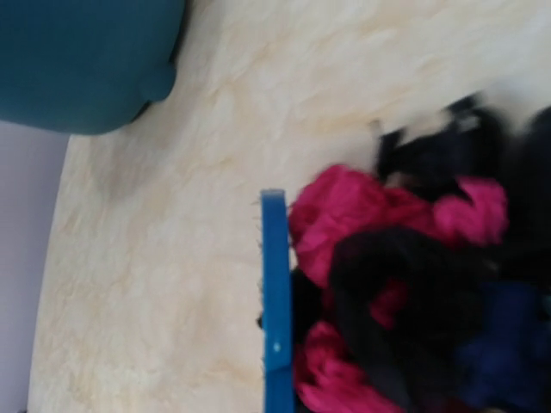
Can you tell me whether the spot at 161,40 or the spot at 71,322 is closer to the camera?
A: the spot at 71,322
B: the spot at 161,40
B: the spot at 161,40
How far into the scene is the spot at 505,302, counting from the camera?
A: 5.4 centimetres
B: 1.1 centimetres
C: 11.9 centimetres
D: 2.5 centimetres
C: 11.9 centimetres
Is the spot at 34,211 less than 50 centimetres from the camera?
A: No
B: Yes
A: No
